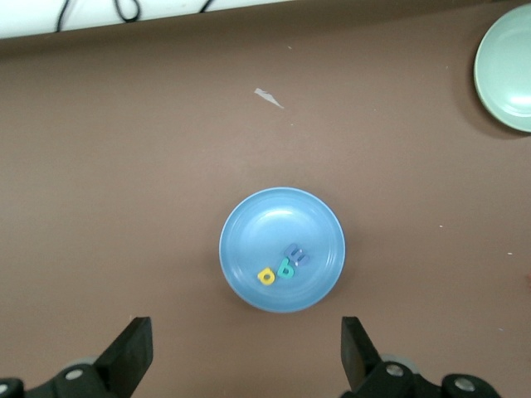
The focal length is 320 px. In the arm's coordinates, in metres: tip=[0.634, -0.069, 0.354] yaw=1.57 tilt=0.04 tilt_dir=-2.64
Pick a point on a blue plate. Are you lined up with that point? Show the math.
Blue plate: at (275, 219)
Spot straight below the gripper: (266, 228)
Offset right in the image ≈ 0.016 m
Offset up in the image ≈ 0.015 m
Image right, in the arm's axes = (cos(yaw), sin(yaw)) = (cos(1.57), sin(1.57)) = (0.001, 1.000)
Image up, in the arm's axes = (-sin(yaw), cos(yaw)) = (-1.000, 0.001)
Move = offset right × image right + offset up × image up = 0.016 × (0.001, 1.000) + 0.015 × (-1.000, 0.001) = (-0.015, 0.016) m
Goal = tip + move = (0.634, -0.069) + (-0.015, 0.016) = (0.619, -0.053) m
Length of the move = √((-0.015)² + 0.016²) = 0.022 m
Lined up (within 0.02 m)? 0.022 ≥ 0.02, so no
